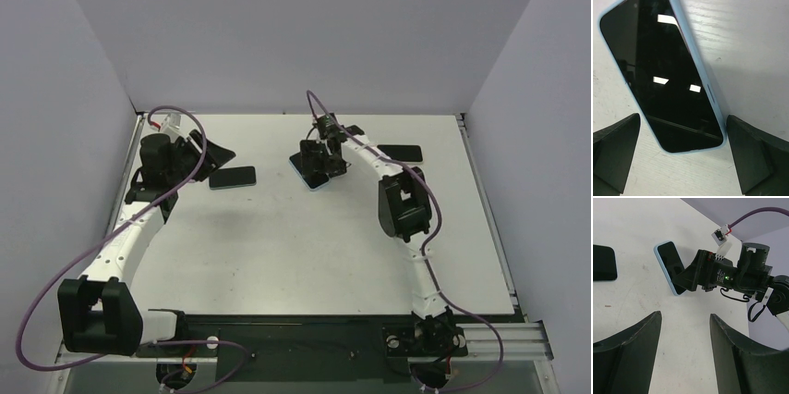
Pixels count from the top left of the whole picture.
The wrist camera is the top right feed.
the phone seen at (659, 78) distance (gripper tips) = 4 cm.
